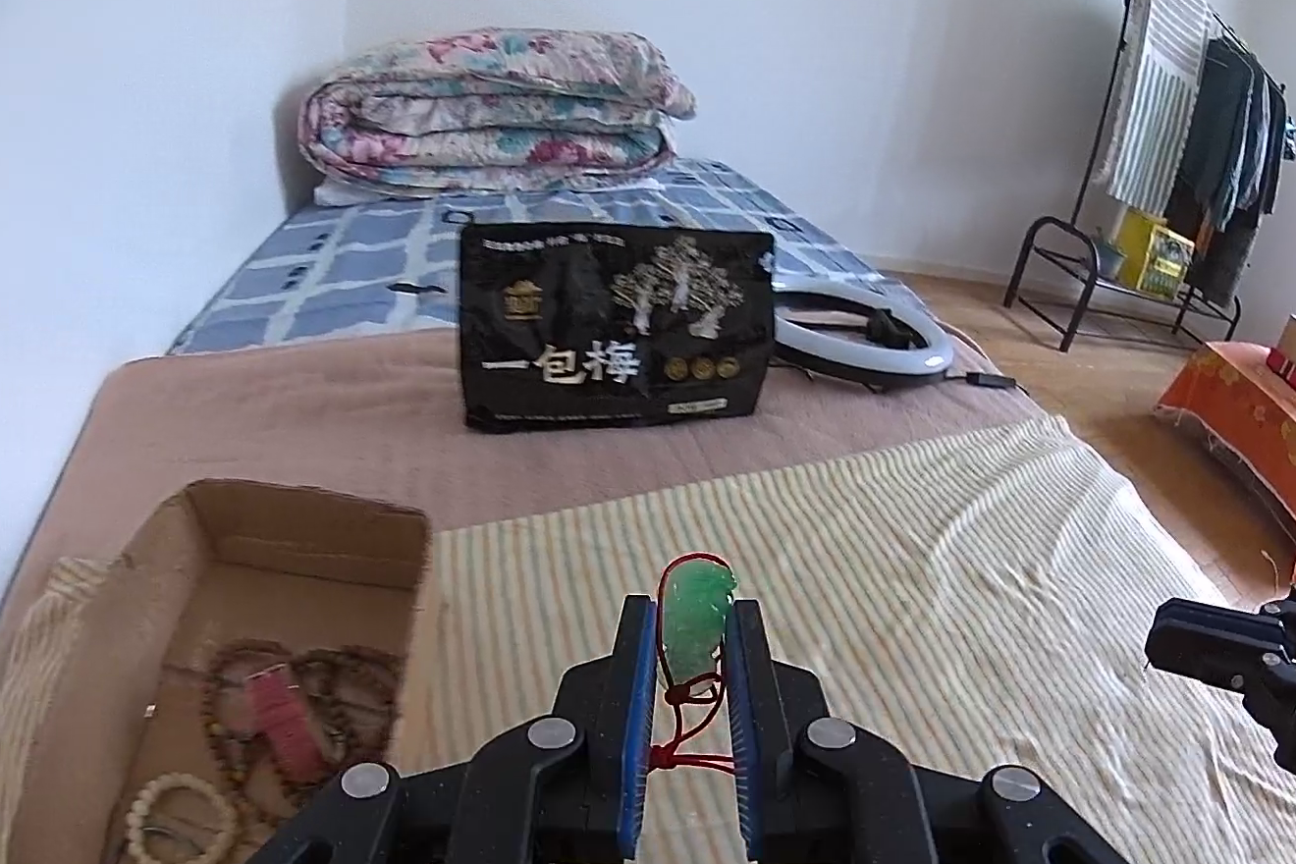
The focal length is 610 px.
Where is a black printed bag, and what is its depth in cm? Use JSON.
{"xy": [583, 324], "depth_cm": 44.3}
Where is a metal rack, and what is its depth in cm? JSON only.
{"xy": [1085, 276], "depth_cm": 170.1}
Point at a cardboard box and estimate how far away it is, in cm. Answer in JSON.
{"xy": [299, 568], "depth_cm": 30.3}
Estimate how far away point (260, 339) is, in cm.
55.4
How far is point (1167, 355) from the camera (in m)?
2.115
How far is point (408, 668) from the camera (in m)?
0.221
